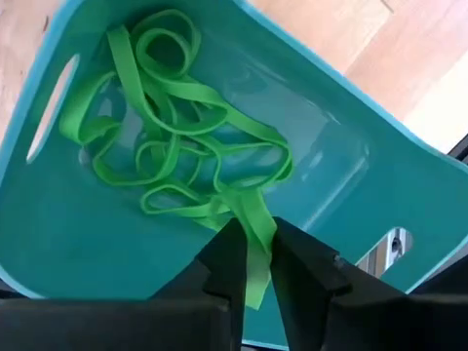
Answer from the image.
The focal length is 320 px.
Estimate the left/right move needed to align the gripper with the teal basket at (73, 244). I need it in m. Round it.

left 0.07

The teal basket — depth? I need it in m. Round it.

0.12

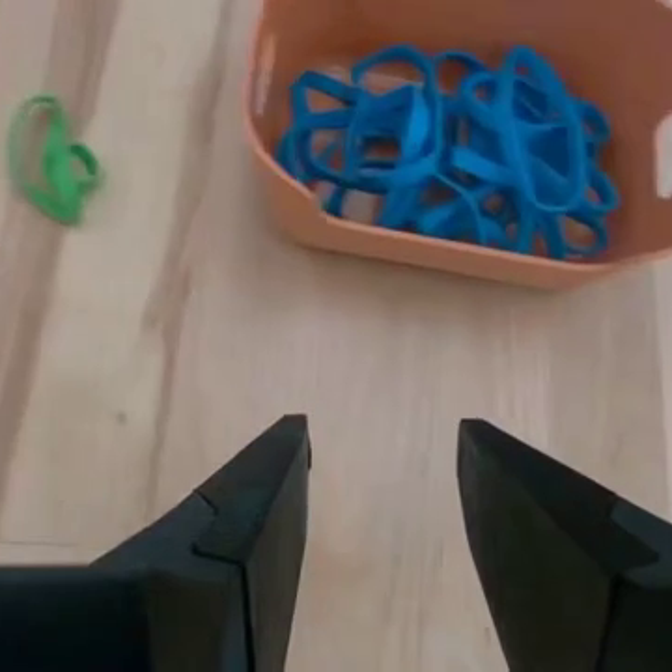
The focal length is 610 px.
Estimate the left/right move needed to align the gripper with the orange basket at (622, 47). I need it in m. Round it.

right 0.10

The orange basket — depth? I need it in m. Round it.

0.22

